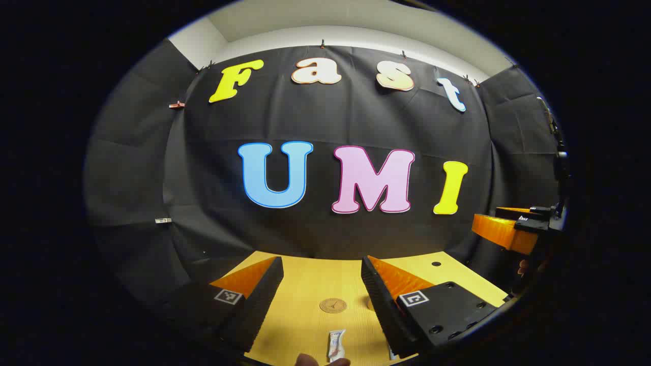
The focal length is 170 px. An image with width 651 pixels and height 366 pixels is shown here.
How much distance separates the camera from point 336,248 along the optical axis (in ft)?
2.43

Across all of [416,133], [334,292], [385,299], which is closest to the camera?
[385,299]

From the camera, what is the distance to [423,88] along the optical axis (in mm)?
556

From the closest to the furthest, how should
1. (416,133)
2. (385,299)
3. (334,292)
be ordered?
(385,299) < (334,292) < (416,133)

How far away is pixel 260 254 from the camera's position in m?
0.73

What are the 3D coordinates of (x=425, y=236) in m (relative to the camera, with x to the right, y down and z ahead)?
(0.510, 0.286, 0.695)

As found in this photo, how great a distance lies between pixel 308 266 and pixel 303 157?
564 millimetres

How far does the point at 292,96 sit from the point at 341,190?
524 mm

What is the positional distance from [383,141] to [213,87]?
1002mm

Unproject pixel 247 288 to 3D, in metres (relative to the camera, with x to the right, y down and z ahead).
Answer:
(-0.052, 0.076, 0.079)

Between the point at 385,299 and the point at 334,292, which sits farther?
the point at 334,292

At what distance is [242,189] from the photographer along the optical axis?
0.67m

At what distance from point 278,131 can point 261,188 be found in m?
0.29

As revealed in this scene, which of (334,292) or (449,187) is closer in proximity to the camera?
(334,292)

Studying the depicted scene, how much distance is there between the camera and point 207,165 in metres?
0.65

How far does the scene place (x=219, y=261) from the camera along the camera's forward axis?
65.2 centimetres

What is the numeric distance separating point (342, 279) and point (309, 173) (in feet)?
1.75

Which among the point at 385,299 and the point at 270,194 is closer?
the point at 385,299

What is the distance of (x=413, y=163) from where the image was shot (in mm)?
638

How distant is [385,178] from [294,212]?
42.3 centimetres

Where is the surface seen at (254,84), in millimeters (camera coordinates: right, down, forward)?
(-358, -581, 602)

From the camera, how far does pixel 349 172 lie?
660 mm

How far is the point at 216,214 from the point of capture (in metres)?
0.66
